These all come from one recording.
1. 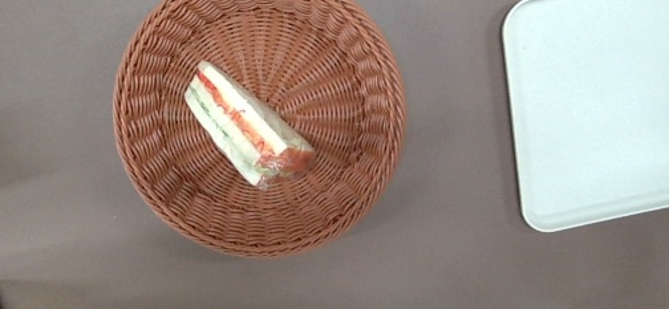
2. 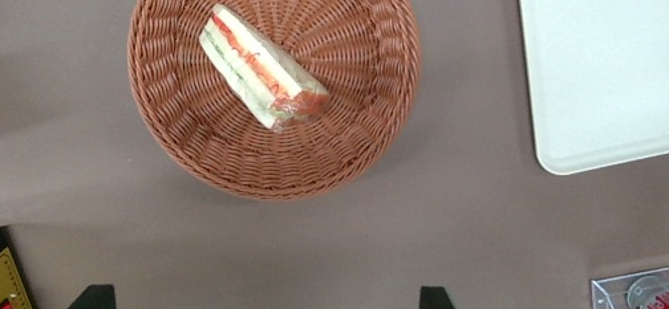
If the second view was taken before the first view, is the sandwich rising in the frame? No.
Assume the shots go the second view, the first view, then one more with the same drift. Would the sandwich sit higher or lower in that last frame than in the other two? Lower.
